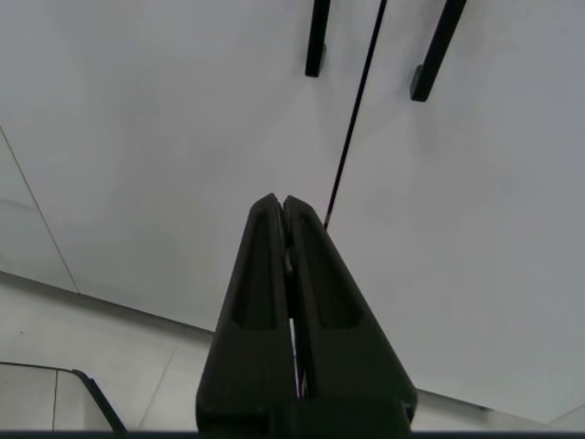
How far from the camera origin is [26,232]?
566mm

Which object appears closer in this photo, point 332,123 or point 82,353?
point 332,123

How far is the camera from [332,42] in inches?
11.82

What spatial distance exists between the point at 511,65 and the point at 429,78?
5.5 cm

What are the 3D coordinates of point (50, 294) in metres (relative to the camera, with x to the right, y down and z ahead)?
(-0.491, 0.153, 0.765)

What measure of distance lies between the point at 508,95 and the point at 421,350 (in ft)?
1.236

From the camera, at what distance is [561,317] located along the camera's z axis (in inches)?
17.95

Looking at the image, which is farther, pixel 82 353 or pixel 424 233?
pixel 82 353

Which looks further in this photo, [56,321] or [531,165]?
[56,321]

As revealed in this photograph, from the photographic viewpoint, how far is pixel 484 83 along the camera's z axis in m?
0.294

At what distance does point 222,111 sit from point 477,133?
213 millimetres

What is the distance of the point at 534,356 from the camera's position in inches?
20.38

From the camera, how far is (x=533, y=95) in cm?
29.4

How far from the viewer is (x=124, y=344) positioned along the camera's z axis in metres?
0.719

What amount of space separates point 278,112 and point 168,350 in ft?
1.784

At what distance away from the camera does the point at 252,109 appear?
35.7 centimetres

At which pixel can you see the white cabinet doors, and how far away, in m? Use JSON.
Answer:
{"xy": [172, 134], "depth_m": 0.390}

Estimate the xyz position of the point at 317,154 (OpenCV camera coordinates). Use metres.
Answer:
(0.022, -0.061, 0.378)
